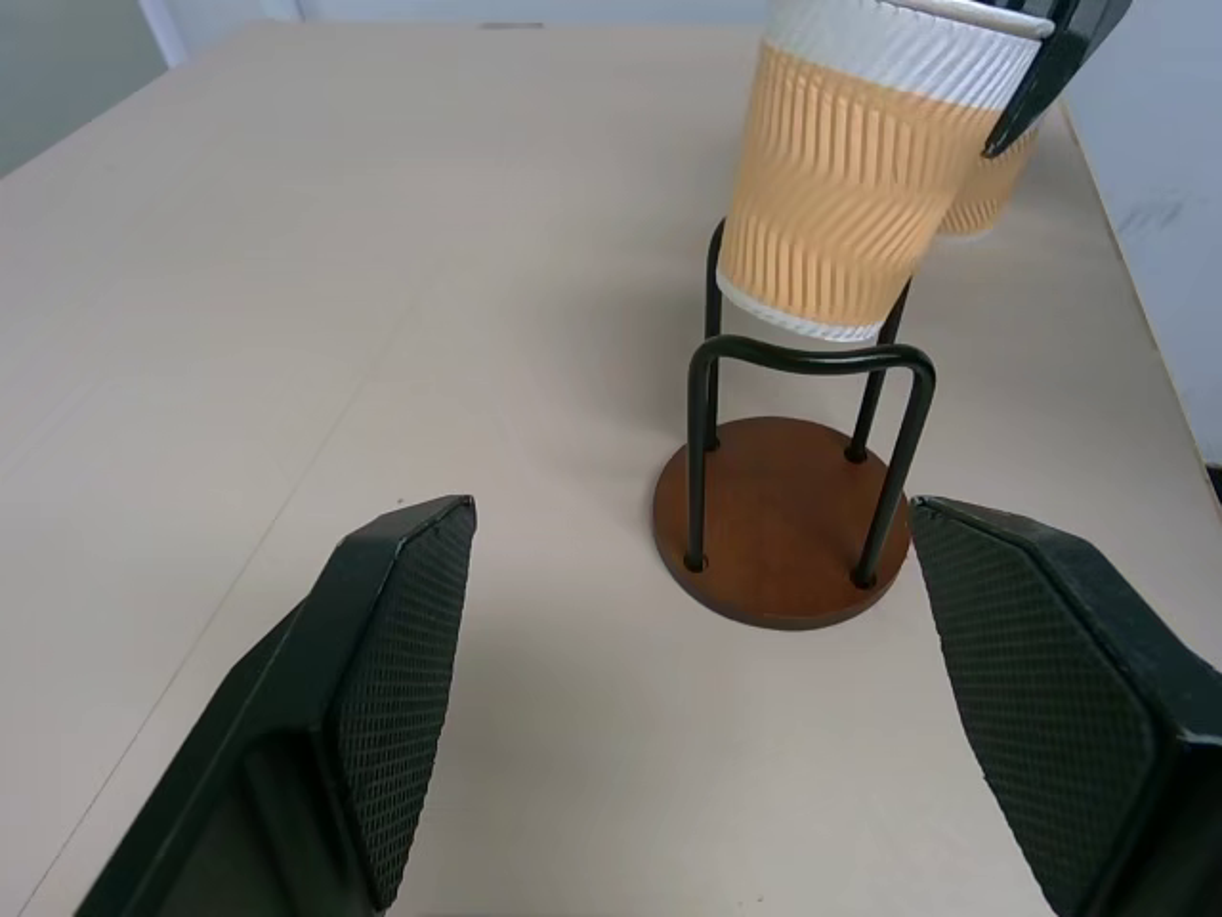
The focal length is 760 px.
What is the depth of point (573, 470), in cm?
33.6
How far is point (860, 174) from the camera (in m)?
0.203
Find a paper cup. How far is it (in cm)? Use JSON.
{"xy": [881, 100], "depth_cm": 18.9}
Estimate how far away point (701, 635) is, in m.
0.281
